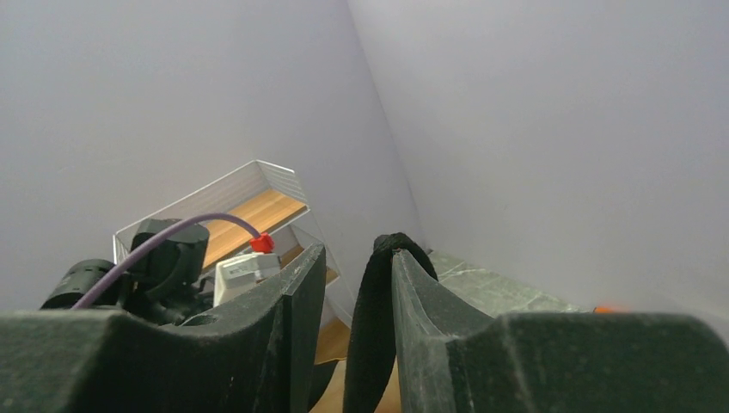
Judging by eye, the point at <196, 104> is 0.720 m from the camera.
Seen from the camera, the point at <550, 307> lies at a depth of 0.829 m.
The point at <213, 247> is at a depth of 0.648 m.
Ranking the point at <354, 383> and the point at <693, 183> by depth, the farther comes out as the point at <693, 183>.
Relative to the camera, the point at <350, 52> sits at a depth of 0.884 m.
Measured point to point, the point at <693, 183> and the point at <213, 247> are 0.743 m apart.
The z-distance from the camera to the point at <532, 191> is 0.738 m.
